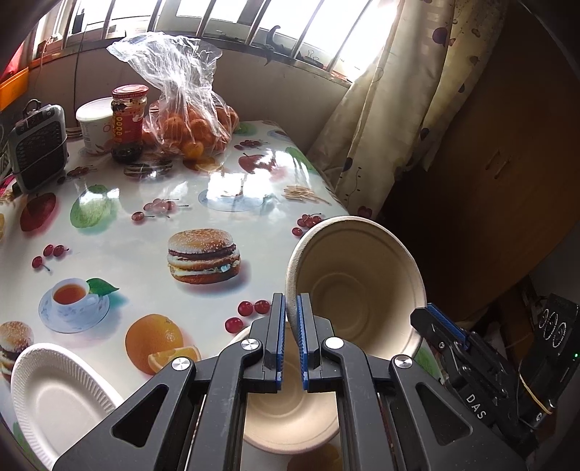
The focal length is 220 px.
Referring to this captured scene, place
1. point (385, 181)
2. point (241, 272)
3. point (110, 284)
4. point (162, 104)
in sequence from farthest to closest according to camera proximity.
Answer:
point (385, 181) > point (162, 104) > point (241, 272) > point (110, 284)

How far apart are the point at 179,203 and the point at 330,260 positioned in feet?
0.796

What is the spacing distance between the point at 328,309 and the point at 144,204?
0.934ft

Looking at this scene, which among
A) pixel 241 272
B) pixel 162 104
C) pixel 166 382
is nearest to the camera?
pixel 166 382

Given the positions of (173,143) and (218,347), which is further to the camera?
(173,143)

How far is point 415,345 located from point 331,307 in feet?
0.263

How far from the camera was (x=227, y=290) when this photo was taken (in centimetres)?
25.2

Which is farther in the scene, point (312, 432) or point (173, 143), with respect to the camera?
point (173, 143)

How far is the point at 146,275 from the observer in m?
0.218

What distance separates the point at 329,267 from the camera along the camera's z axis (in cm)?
18.1

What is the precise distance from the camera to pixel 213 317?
0.224 m

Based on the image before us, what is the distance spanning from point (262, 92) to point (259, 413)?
71.6 centimetres

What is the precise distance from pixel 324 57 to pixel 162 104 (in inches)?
21.51

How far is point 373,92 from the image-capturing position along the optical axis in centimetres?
43.3

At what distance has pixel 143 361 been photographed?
0.163 meters

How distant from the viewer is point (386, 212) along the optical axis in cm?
99.1

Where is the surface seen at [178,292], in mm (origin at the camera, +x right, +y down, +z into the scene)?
(-123, 55, 225)

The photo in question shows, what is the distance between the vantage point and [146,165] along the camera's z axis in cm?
32.1

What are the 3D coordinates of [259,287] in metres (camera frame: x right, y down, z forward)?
(-0.036, 0.054, 0.273)

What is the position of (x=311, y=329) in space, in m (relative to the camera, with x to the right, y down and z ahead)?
(0.009, 0.036, 0.087)

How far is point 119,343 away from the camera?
161 millimetres

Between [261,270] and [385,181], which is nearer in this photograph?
[261,270]

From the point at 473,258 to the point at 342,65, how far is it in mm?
878
